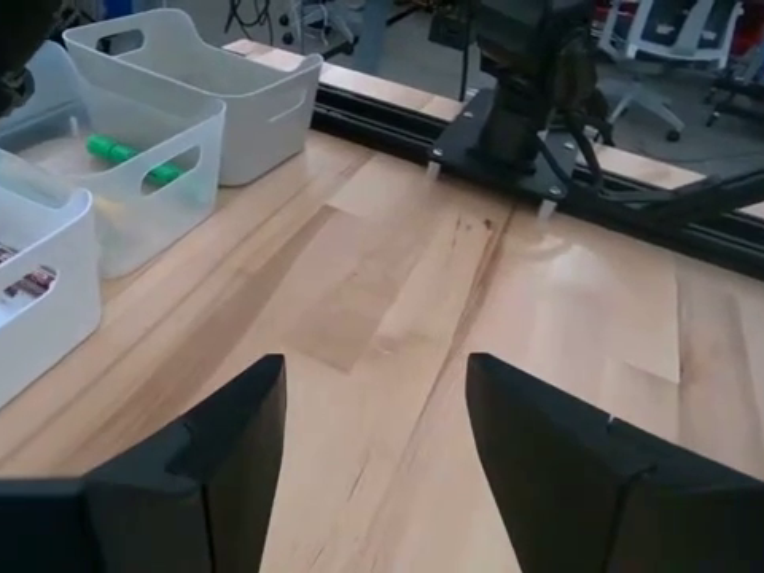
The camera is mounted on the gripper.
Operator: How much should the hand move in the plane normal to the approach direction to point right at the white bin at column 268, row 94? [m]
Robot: 0.062 left / 0.062 up
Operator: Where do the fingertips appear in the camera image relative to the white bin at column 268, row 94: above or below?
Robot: below
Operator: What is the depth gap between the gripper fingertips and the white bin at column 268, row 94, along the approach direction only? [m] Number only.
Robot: 0.330
